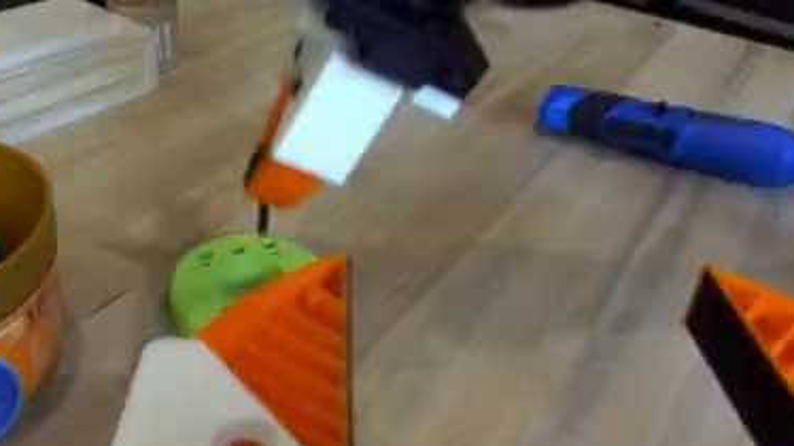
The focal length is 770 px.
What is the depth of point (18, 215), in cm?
36.7
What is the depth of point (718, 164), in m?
0.581
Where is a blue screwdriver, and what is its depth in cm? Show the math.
Pixel: (750, 151)
Opposite edges: (688, 168), (700, 112)
Size in pixels = √((700 − 688)² + (168 − 112)²) = 57 px
True size ≈ 4.3 cm
Distance = focal length × true size ÷ size in pixels = 770 × 4.3 ÷ 57 = 58.1 cm
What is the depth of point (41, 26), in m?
0.608
